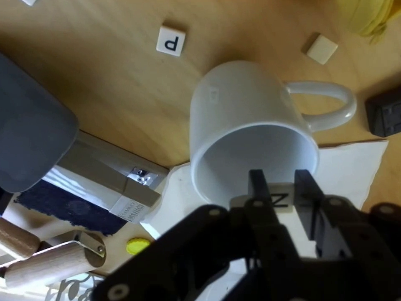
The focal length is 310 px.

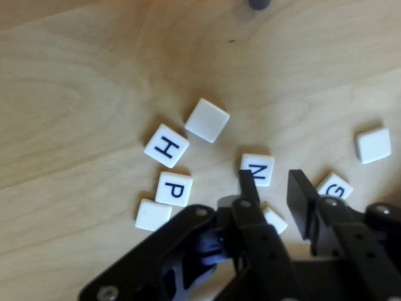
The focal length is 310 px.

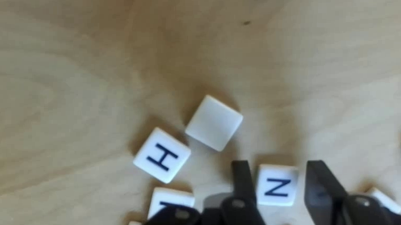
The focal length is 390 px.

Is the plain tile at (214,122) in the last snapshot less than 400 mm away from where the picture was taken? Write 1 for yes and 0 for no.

1

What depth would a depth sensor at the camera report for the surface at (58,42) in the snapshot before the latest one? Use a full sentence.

The z-distance from the camera to the surface at (58,42) in the snapshot before the latest one is 152 mm.

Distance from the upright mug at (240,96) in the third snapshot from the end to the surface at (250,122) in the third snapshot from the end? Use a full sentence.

Between the surface at (250,122) in the third snapshot from the end and the upright mug at (240,96) in the third snapshot from the end, the distance is 30 mm.

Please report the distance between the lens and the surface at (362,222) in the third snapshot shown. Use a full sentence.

In camera coordinates, the surface at (362,222) in the third snapshot shown has a depth of 111 mm.

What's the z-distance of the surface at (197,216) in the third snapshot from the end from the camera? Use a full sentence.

Looking through the camera, the surface at (197,216) in the third snapshot from the end is about 118 mm away.

